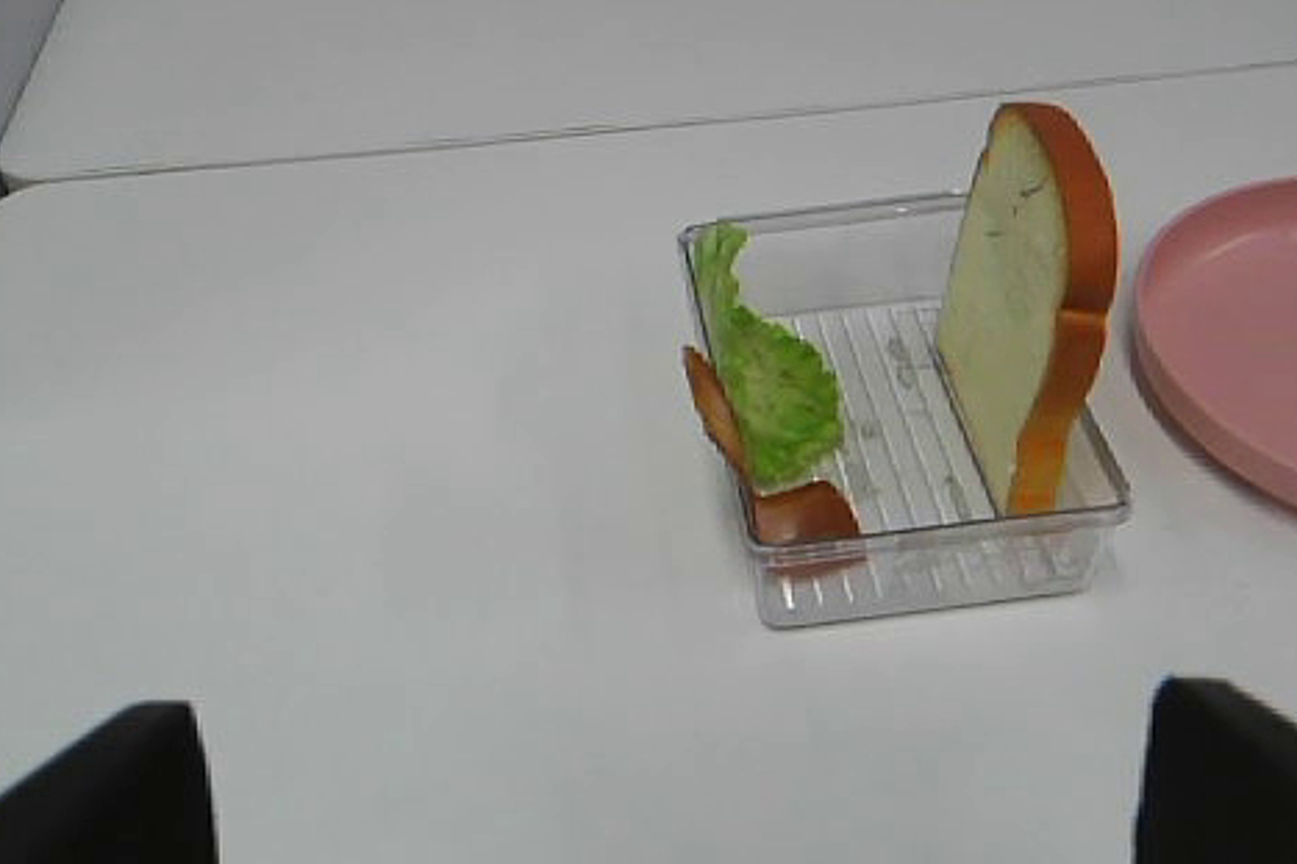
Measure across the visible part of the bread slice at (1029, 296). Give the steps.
True span ≈ 14.0 cm
Edge pixels: (986, 482), (1071, 117)
Apparent span = √((1071 - 986)² + (482 - 117)²) = 375 px
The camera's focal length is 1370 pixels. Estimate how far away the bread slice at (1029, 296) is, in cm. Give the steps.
Distance from the camera = focal length × true span / apparent span = 1370 × 14.0 / 375 = 51.1 cm
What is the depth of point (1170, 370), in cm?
54.4
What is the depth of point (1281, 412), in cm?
55.5
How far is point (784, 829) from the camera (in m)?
0.437
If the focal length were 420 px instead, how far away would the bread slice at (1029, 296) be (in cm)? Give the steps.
Distance from the camera = focal length × true span / apparent span = 420 × 14.0 / 375 = 15.7 cm
